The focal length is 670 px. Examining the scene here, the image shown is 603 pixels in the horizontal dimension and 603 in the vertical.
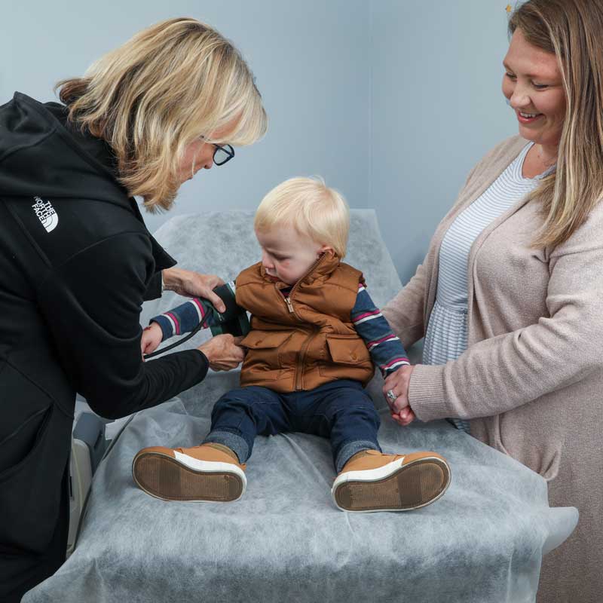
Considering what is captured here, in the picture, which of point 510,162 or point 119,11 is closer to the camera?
point 510,162

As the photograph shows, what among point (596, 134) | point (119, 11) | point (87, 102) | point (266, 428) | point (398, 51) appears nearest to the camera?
point (87, 102)

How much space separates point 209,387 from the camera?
5.86ft

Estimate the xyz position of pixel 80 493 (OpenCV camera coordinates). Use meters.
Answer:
(-0.51, 0.44, 1.55)

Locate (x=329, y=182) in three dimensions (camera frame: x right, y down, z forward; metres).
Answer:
(0.13, -0.54, 3.05)

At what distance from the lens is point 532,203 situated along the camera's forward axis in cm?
138

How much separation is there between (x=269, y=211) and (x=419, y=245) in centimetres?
144

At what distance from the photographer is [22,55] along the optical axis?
2076 mm

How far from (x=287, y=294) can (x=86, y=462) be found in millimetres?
619

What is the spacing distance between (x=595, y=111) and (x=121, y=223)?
2.96 feet

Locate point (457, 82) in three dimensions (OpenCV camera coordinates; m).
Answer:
(0.60, -0.84, 2.58)

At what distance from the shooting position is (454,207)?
161 cm

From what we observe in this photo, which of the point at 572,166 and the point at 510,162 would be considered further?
the point at 510,162

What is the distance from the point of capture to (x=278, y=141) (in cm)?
282

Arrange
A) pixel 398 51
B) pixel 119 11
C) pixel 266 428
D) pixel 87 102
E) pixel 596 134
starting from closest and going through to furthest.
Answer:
pixel 87 102
pixel 596 134
pixel 266 428
pixel 119 11
pixel 398 51

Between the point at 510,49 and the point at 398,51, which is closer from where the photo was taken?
the point at 510,49

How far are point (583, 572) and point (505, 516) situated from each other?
382 millimetres

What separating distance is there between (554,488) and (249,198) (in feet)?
5.82

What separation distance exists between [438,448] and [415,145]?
66.8 inches

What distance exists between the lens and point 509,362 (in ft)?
4.30

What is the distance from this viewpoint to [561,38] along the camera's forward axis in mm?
1269

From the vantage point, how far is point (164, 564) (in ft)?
3.59

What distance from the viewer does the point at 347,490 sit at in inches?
47.2
